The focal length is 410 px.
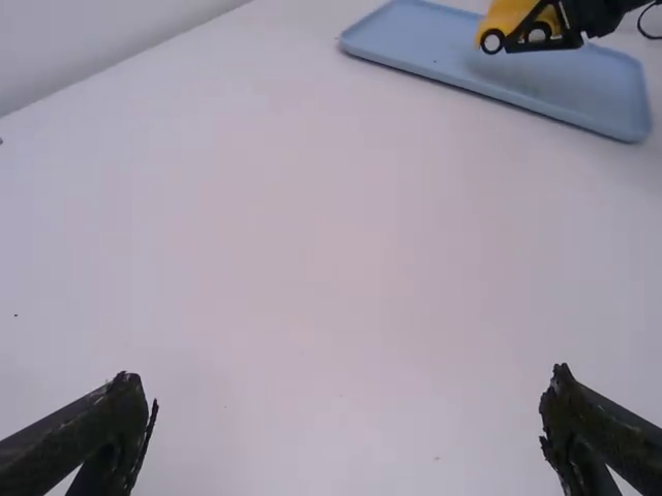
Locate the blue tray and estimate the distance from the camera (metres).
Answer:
(455,78), 0.469 metres

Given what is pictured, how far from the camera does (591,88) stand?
0.52 meters

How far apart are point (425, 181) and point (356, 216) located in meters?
0.08

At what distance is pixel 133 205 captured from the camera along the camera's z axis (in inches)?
11.12

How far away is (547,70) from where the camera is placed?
545 mm

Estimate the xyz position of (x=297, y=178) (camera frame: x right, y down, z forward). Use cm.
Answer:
(-3.4, -5.9, 32.4)

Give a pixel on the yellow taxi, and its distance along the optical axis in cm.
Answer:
(508, 18), 44.8 cm

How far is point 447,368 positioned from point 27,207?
29.1 centimetres

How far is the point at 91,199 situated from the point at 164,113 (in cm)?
12.7

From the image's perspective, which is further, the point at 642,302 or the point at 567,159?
the point at 567,159

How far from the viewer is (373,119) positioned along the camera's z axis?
40.1 cm

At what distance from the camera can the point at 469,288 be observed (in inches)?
10.48

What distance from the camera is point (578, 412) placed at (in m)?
0.08

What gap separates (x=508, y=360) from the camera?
9.20 inches

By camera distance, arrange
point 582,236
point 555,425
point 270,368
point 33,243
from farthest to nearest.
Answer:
point 582,236, point 33,243, point 270,368, point 555,425

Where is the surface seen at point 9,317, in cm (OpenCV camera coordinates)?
(-17.7, 3.5, 21.4)

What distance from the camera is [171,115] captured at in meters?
0.37

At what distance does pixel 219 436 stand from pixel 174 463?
21 millimetres

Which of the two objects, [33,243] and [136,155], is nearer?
[33,243]
